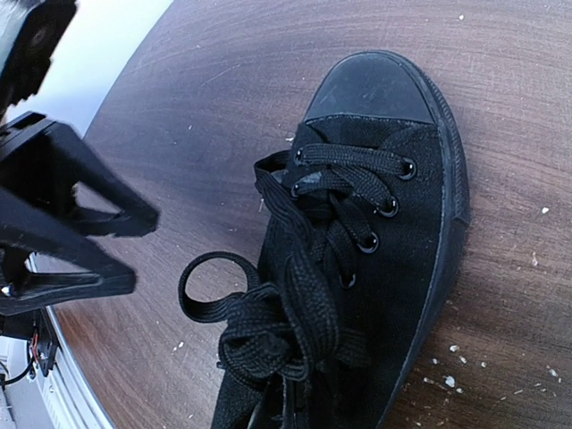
How much distance separates the camera from the spot at pixel (227,231)? Report lengths in cm. Round it.
Answer:
20cm
Give me the depth of the spot at pixel (310,192). Report lengths in cm. Round it.
Answer:
12cm
Compute the depth of the spot at pixel (419,346) in camera coordinates. Report lengths in cm. Round it.
Answer:
10cm
